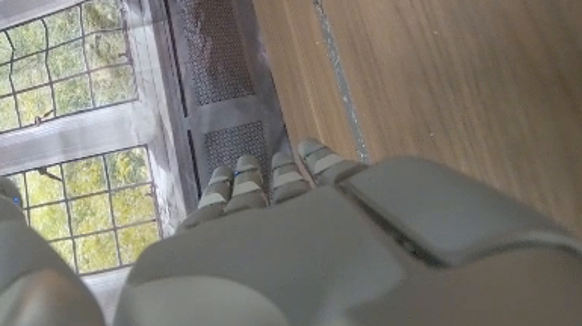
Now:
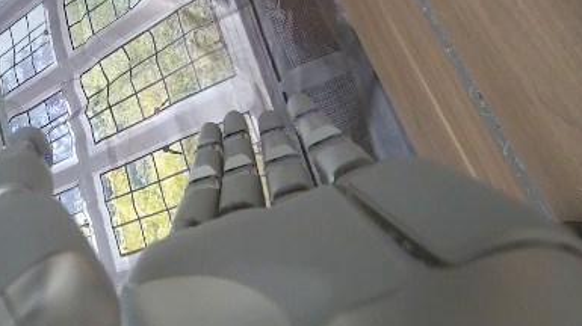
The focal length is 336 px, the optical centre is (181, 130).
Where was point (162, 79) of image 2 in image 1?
[50, 83]
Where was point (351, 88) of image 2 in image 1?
[259, 138]
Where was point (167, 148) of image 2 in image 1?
[43, 170]
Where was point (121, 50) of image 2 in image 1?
[4, 34]
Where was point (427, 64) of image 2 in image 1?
[336, 151]
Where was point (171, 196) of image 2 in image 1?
[40, 230]
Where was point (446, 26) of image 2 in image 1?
[365, 130]
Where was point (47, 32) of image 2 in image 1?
out of view
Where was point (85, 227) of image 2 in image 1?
out of view
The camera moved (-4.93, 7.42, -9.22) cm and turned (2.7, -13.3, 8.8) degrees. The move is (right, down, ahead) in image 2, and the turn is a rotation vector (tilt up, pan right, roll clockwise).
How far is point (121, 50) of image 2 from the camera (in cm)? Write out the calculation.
Same point in image 1: (4, 34)
Lens distortion: small, but non-square pixels can throw off triangulation
Estimated depth ≈ 71.8 cm
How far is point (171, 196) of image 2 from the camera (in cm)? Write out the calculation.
Same point in image 1: (40, 230)
Lens distortion: small, but non-square pixels can throw off triangulation
Estimated depth ≈ 64.5 cm
